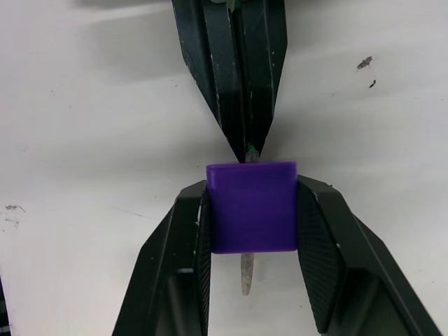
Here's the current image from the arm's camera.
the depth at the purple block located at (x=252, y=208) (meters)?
0.084 meters
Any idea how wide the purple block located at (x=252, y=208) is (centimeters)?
2.6 centimeters
